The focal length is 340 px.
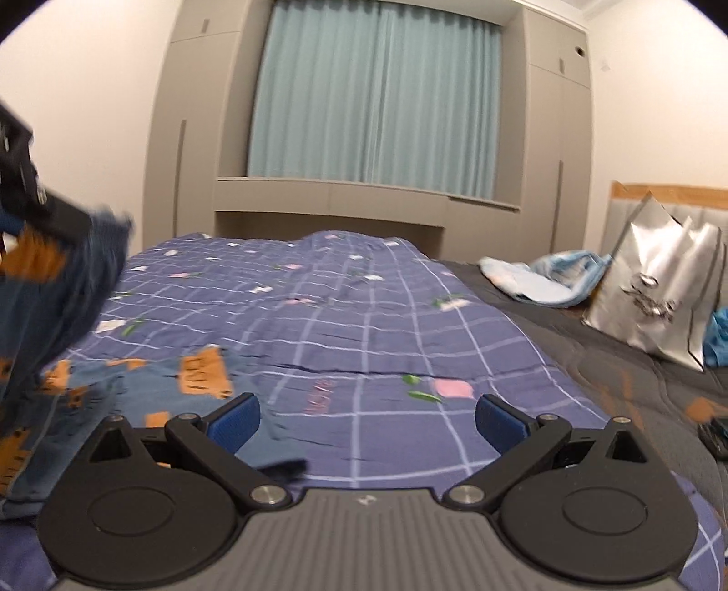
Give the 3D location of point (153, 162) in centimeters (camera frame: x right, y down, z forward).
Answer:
(-134.9, -97.4, 164.0)

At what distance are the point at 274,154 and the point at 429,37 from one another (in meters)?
1.49

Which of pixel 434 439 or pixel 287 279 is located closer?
pixel 434 439

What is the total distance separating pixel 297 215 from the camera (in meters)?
1.93

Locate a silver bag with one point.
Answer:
(660,296)

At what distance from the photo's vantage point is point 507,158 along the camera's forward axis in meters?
2.00

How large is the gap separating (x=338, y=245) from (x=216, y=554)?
1.14m

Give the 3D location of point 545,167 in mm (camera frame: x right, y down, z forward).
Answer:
(1118, -942, 1763)

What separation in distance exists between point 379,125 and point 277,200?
935mm

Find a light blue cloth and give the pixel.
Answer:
(546, 277)

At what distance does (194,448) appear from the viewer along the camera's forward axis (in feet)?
0.23

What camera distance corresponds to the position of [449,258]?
1.93 metres

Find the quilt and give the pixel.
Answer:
(364, 328)

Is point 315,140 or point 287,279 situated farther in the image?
point 315,140

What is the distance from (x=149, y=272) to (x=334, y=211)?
4.262 feet

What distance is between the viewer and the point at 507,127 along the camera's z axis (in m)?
1.95

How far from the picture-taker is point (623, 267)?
1.919 feet

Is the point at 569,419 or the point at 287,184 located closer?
the point at 569,419

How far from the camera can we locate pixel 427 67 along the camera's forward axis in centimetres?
193.0

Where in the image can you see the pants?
[68, 318]

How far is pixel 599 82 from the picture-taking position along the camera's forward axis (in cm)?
146.6
